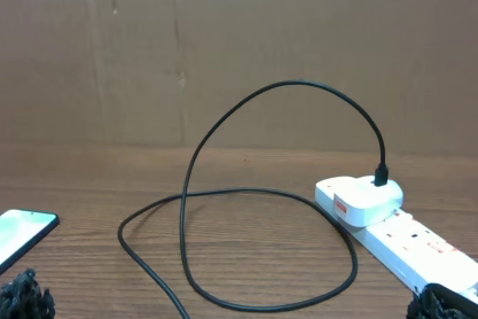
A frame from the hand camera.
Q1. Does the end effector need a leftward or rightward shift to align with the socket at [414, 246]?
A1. Looks like right.

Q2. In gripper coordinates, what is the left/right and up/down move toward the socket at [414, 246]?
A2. It's 6.6in to the right and 5.9in down in the gripper's frame.

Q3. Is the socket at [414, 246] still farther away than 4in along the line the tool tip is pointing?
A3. Yep.

